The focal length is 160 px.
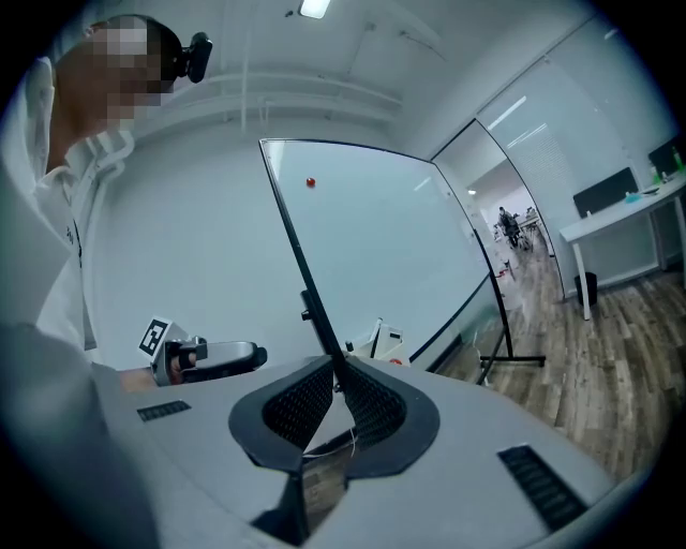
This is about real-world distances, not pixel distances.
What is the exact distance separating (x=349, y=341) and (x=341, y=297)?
4.68 inches

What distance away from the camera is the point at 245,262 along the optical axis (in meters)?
1.08

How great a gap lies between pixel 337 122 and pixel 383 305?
2.68 metres

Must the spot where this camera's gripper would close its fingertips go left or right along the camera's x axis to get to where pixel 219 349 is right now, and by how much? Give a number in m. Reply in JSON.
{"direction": "left", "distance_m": 0.151}

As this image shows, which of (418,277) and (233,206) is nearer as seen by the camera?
(418,277)

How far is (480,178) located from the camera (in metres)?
1.51

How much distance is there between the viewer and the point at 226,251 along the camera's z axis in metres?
1.04

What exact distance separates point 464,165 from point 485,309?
6.208 feet

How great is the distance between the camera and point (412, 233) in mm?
621

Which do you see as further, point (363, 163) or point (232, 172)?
point (232, 172)

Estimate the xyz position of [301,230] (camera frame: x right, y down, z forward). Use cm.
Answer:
(-11.1, -12.2, 43.7)

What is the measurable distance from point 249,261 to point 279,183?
826 millimetres

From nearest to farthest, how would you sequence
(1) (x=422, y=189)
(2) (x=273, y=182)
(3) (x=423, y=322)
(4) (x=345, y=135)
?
1. (2) (x=273, y=182)
2. (3) (x=423, y=322)
3. (1) (x=422, y=189)
4. (4) (x=345, y=135)

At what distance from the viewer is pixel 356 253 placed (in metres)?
0.49

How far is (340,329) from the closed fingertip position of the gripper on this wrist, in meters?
0.31

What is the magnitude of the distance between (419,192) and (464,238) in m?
0.41

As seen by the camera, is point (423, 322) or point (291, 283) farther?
point (291, 283)

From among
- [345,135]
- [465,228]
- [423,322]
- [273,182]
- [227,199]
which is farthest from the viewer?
[345,135]

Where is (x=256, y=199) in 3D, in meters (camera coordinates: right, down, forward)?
(-0.716, -0.623, 1.208)

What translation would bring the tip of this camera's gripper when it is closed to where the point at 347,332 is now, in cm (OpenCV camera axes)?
(2.4, 10.3, 30.4)

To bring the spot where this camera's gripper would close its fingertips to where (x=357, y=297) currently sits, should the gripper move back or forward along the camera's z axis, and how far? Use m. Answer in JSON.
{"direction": "forward", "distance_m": 0.344}

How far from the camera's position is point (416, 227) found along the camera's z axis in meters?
0.64

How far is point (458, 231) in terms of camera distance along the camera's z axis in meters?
0.81

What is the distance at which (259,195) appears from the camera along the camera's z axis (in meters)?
1.23

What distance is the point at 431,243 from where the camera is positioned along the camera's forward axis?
0.66 metres

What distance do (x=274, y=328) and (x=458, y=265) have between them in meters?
1.18

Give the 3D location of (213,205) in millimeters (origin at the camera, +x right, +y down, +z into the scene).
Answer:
(-1044, -560, 1064)
